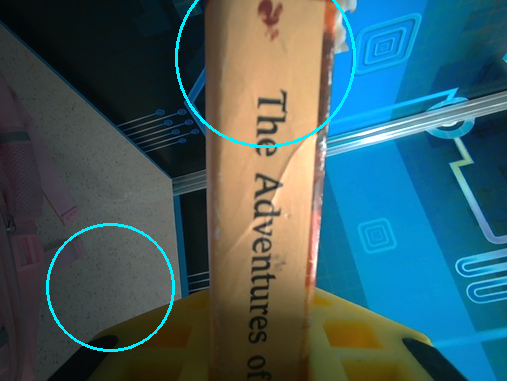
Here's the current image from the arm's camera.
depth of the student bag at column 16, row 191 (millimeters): 282
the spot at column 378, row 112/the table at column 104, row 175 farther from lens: spot at column 378, row 112
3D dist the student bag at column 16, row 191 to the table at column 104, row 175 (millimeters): 242
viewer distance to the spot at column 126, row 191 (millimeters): 584
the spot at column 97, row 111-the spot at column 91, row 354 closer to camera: spot at column 91, row 354
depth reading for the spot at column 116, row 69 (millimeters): 506
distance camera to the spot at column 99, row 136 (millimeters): 539
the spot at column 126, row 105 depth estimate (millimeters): 582
